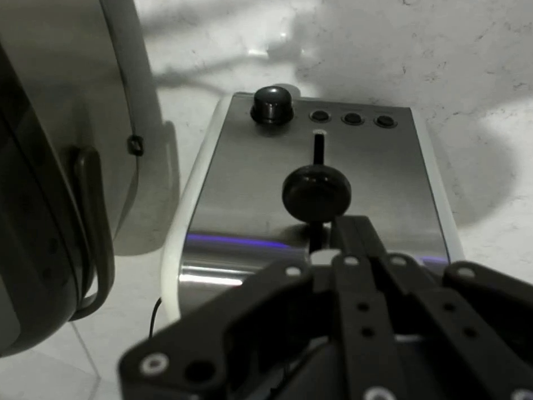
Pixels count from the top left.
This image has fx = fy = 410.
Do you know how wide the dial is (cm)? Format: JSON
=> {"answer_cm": 2.7}
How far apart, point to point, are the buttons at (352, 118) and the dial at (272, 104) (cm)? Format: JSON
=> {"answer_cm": 5.7}
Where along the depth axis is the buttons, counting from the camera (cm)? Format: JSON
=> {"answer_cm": 28.3}
